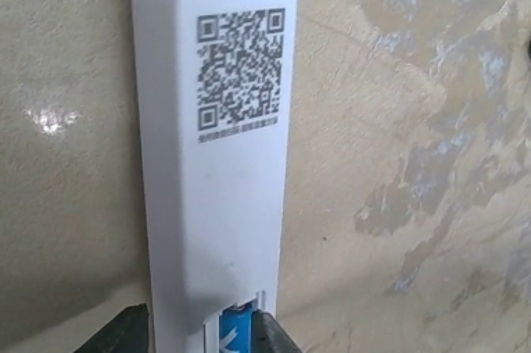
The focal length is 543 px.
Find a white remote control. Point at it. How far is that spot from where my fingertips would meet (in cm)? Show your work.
Where the fingertips would meet: at (198, 319), depth: about 14.8 cm
White remote control: at (219, 170), depth: about 13.3 cm
Ahead = object depth - fingertip depth = 13.3 - 14.8 = -1.5 cm
Right of the fingertips: about 0.6 cm
Down from the fingertips: about -3.9 cm
Total distance = sqrt(ahead^2 + right^2 + down^2) = sqrt((-1.5)^2 + 0.6^2 + (-3.9)^2) = 4.2 cm
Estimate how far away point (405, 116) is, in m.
0.203
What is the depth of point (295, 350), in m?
0.107
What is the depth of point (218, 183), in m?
0.135
